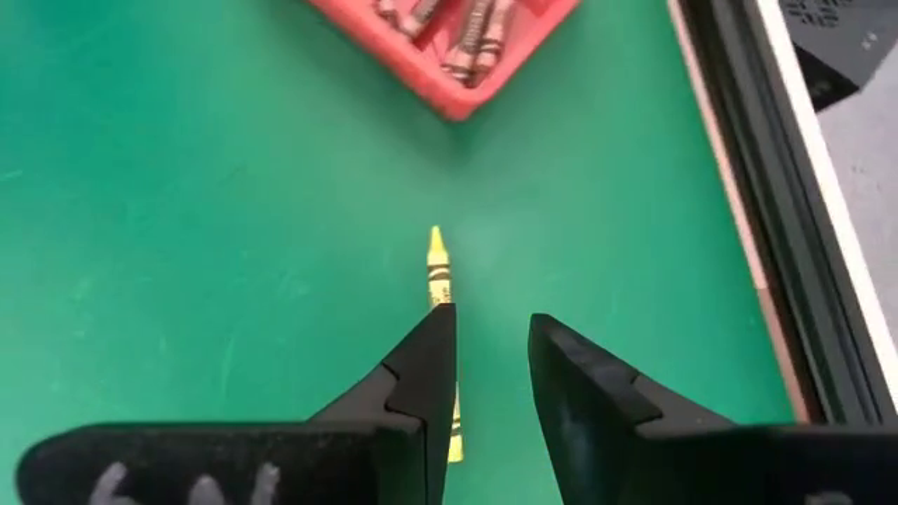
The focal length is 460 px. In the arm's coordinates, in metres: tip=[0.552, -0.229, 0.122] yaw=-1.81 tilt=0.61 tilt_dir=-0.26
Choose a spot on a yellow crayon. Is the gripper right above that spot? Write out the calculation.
Yellow crayon: pixel (438, 274)
Spot straight below the gripper: (477, 349)
Offset right in the picture ≈ -0.017 m
Offset up in the picture ≈ 0.030 m
Picture right, in the arm's axes = (cos(yaw), sin(yaw)) = (cos(-1.81), sin(-1.81)) = (-0.237, -0.972)
Picture up, in the arm's axes = (-sin(yaw), cos(yaw)) = (0.972, -0.237)
Move = offset right · picture right + offset up · picture up = -0.017 · (-0.237, -0.972) + 0.030 · (0.972, -0.237) = (0.033, 0.009) m
Target = tip + move = (0.552, -0.229) + (0.033, 0.009) = (0.585, -0.220) m
Length of the move = √(0.033² + 0.009²) = 0.034 m
Lined up (within 0.02 m)? 0.034 ≥ 0.02, so no
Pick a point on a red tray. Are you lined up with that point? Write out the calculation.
Red tray: pixel (445, 39)
Spot straight below the gripper: (477, 349)
Offset right in the picture ≈ -0.014 m
Offset up in the picture ≈ 0.127 m
Picture right, in the arm's axes = (cos(yaw), sin(yaw)) = (cos(-1.81), sin(-1.81)) = (-0.237, -0.972)
Picture up, in the arm's axes = (-sin(yaw), cos(yaw)) = (0.972, -0.237)
Move = offset right · picture right + offset up · picture up = -0.014 · (-0.237, -0.972) + 0.127 · (0.972, -0.237) = (0.127, -0.016) m
Target = tip + move = (0.552, -0.229) + (0.127, -0.016) = (0.679, -0.245) m
Length of the move = √(0.127² + (-0.016)²) = 0.128 m
Lined up (within 0.02 m)? 0.128 ≥ 0.02, so no
